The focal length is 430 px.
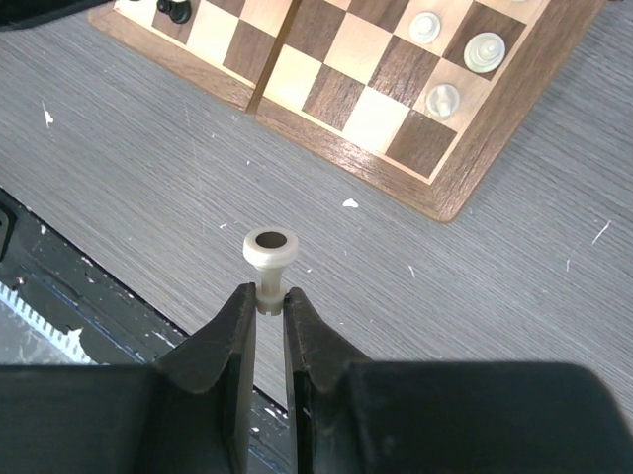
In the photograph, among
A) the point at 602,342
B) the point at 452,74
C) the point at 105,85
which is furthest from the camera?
the point at 105,85

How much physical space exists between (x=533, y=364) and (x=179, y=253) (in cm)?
35.6

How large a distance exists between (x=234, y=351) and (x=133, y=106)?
31.0 cm

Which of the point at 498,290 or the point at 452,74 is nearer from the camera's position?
the point at 452,74

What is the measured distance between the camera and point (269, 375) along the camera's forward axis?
0.376 meters

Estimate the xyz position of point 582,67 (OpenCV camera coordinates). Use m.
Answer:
(0.146, -0.094, 0.251)

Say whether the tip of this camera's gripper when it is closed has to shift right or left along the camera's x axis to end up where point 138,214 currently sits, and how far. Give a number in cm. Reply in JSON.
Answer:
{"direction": "left", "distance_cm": 13.9}

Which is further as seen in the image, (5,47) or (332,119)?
(5,47)

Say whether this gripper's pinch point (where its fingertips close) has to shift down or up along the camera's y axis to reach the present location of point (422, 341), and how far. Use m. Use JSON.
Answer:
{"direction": "down", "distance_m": 0.058}

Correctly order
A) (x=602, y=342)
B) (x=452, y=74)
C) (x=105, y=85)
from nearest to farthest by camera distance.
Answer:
(x=452, y=74) → (x=602, y=342) → (x=105, y=85)

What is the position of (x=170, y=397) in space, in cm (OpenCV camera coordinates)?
(-1.5, 1.6, 4.1)

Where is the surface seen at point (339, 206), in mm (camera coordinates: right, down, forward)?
(16, -22, 313)

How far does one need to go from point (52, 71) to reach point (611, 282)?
44.6 cm

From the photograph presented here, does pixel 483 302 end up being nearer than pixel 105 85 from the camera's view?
Yes

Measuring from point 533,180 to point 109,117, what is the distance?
320mm

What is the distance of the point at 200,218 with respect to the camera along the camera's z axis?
0.348 meters

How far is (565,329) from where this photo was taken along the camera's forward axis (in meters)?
0.296

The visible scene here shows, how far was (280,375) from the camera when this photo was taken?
14.70 inches

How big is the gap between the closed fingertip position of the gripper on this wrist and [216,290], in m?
0.230

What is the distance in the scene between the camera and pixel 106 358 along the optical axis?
42.3 cm

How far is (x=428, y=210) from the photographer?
272 mm

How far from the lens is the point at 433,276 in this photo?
1.017 feet

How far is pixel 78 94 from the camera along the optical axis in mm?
345

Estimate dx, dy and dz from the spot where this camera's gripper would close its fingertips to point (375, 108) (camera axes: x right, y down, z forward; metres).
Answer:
(0.052, -0.097, 0.113)

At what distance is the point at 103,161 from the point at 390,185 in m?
0.249

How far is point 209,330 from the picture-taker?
0.098 meters

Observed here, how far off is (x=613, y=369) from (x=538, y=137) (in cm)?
16.2
